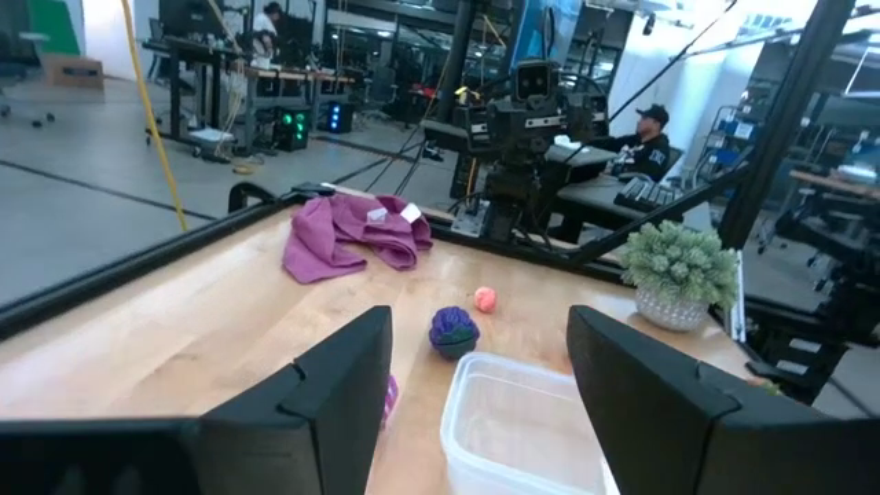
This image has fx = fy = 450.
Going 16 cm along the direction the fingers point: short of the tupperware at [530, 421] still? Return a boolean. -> True
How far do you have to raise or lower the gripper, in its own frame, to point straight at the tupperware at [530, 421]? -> Down 20.8 cm
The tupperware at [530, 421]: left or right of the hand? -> right
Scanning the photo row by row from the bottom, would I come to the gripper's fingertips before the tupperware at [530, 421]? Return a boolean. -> False
